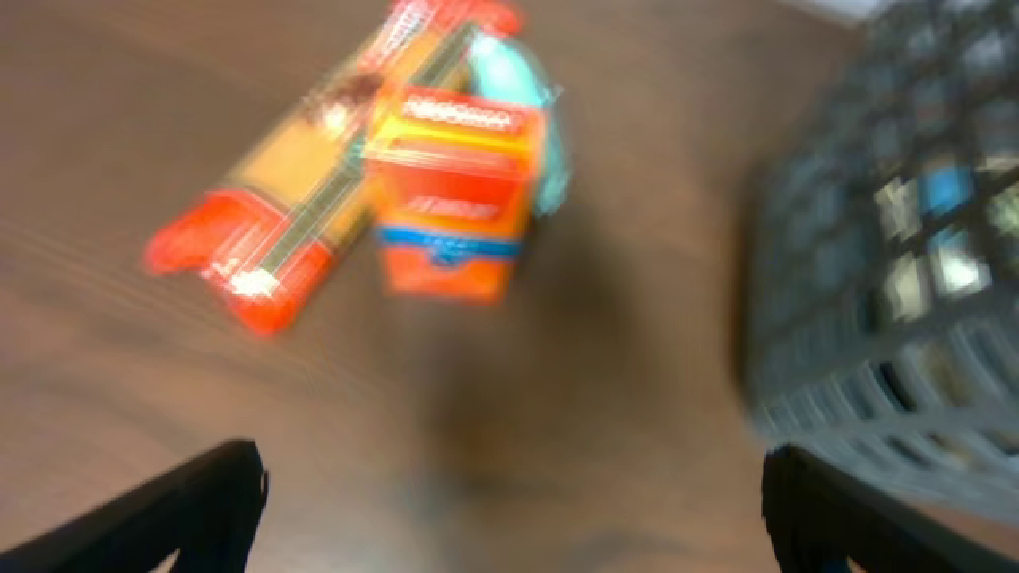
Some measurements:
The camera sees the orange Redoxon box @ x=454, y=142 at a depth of 21.4 cm.
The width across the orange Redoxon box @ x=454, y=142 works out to 7.1 cm.
